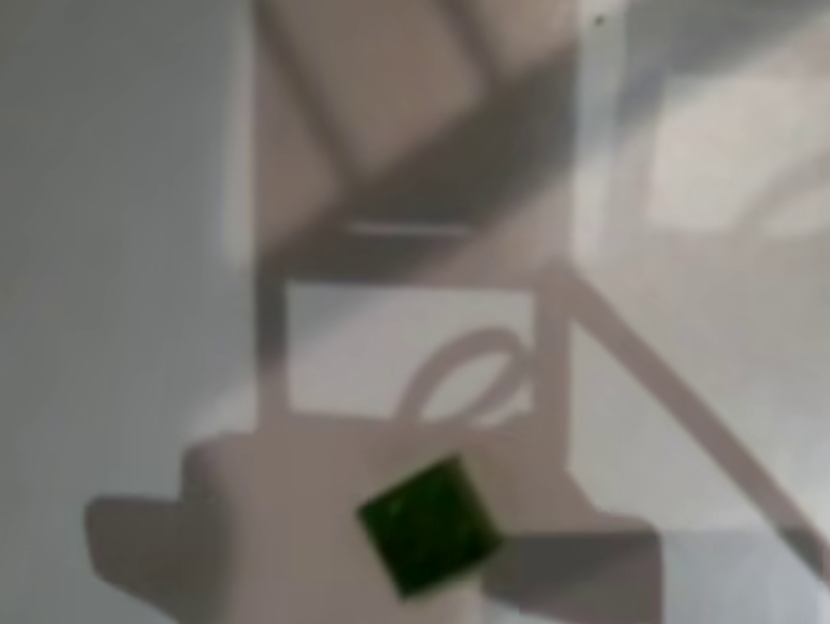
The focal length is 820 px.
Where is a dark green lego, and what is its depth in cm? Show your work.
Location: (428, 525)
Edge pixels: (404, 479), (457, 577)
Size in the image = √((457 − 404)² + (577 − 479)²) = 111 px
Real size ≈ 1.8 cm
Distance = focal length × real size / size in the image = 820 × 1.8 / 111 = 13.3 cm
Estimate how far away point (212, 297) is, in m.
0.14
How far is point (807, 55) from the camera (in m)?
0.12
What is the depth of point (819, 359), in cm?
11.9
